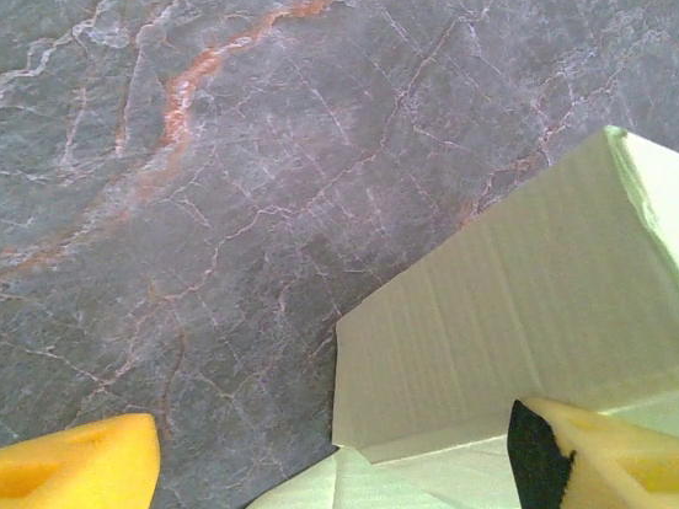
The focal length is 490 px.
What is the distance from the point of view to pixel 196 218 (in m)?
0.137

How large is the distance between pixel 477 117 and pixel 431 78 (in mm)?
26

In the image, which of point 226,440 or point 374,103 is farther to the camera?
point 374,103

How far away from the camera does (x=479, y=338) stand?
104mm

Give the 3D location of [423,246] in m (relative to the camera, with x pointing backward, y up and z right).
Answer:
(-0.178, 0.003, 0.031)

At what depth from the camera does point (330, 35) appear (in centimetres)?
16.1

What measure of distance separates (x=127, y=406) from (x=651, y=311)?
0.120 m

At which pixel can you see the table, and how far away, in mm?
[186,257], 135 mm

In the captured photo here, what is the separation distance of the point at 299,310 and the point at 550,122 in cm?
14.7

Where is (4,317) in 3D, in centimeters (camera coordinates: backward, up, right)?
(-11.3, -1.5, -8.0)

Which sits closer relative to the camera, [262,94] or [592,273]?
[592,273]

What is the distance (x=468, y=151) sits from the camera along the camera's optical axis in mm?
191

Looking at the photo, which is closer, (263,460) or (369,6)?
(263,460)

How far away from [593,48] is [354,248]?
6.74 inches

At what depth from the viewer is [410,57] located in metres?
0.178

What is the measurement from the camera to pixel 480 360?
0.103m

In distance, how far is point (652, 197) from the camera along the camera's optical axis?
0.078 m

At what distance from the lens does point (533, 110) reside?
0.694ft
